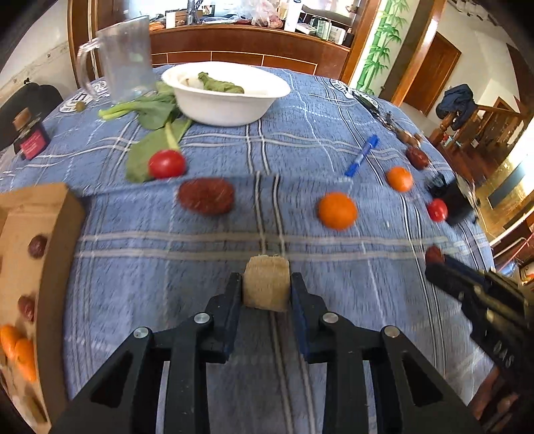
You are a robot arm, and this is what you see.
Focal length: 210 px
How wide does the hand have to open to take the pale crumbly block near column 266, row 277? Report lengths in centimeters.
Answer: 2.6cm.
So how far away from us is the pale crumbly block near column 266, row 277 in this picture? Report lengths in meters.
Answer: 0.109m.
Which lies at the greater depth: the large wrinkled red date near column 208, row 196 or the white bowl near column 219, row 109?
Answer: The white bowl.
